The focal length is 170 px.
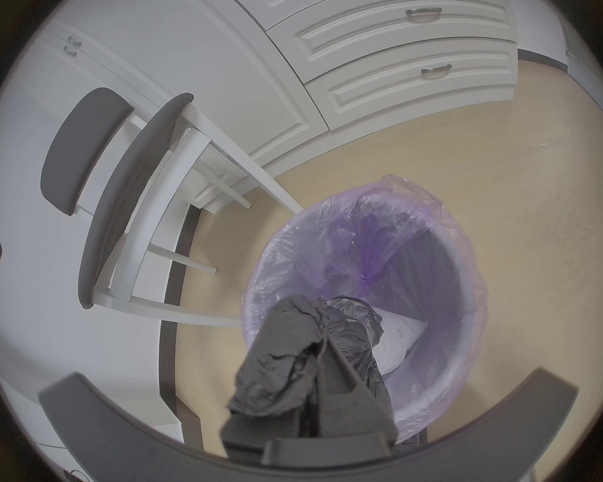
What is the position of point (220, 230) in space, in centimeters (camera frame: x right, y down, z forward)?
(-41.5, -5.4, 81.3)

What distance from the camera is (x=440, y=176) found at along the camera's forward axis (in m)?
0.342

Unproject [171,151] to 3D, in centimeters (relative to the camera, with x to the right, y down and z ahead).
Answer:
(-20.2, -13.9, 20.3)

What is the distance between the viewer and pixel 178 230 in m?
0.916

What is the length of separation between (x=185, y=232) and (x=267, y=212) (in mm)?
678

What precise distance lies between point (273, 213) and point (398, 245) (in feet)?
1.741

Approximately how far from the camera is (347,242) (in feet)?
0.642

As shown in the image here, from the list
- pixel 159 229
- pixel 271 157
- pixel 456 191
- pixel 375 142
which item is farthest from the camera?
pixel 159 229

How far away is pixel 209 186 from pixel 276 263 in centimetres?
72.9

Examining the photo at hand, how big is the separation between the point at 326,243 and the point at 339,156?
0.485 meters

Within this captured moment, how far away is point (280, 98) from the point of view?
0.413 m

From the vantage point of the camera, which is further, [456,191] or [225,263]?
[225,263]

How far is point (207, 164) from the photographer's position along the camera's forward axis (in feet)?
2.045

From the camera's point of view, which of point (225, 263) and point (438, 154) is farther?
point (225, 263)

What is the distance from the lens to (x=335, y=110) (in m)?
0.450

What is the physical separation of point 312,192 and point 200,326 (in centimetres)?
73.0

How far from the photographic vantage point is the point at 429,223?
0.122 metres

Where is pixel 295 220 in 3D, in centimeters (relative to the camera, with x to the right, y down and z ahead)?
(-0.7, -2.5, 20.4)

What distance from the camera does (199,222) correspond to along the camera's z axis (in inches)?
40.67

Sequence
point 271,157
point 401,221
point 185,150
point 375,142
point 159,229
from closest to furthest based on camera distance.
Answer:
point 401,221 → point 185,150 → point 375,142 → point 271,157 → point 159,229

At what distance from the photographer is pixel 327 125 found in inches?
19.72

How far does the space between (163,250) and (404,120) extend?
0.981m
